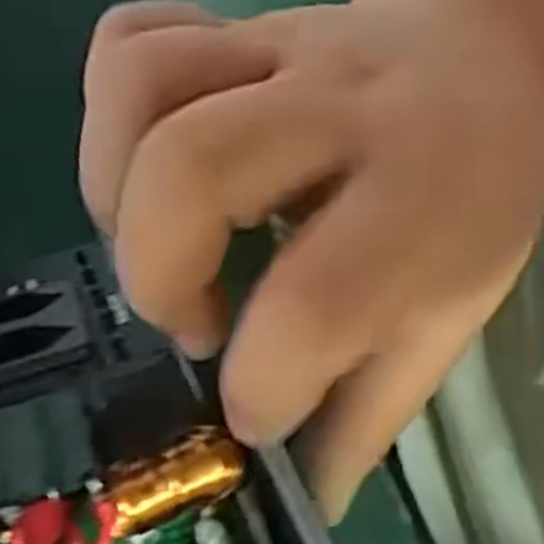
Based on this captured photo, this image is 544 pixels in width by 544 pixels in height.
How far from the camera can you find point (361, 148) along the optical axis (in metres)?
0.172

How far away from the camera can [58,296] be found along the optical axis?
0.732 ft

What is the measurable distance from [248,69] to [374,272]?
0.049 m

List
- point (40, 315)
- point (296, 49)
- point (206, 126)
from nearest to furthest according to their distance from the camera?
point (206, 126) < point (296, 49) < point (40, 315)

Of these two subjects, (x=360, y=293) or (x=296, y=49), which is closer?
(x=360, y=293)

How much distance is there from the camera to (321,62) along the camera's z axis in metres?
0.191

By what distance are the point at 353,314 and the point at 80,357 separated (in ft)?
0.206

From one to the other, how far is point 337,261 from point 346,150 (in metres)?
0.023

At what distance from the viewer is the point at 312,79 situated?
0.183 m

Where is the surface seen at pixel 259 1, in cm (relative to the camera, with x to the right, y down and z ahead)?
(-1.9, -37.9, 128.5)

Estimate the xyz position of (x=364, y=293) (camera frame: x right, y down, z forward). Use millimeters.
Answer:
(16, 4, 161)

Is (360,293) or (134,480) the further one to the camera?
(134,480)

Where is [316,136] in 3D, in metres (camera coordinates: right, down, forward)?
(0.008, -0.025, 0.169)

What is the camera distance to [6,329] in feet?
0.686

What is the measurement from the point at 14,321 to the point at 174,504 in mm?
56

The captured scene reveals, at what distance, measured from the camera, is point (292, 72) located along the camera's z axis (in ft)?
0.598

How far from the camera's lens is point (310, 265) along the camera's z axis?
16.1 cm

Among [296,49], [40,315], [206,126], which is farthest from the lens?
[40,315]

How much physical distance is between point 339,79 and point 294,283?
50 millimetres

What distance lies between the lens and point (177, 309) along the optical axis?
16.7cm

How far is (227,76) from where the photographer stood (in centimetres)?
17.7

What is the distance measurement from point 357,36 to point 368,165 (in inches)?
1.94

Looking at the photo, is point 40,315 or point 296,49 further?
point 40,315
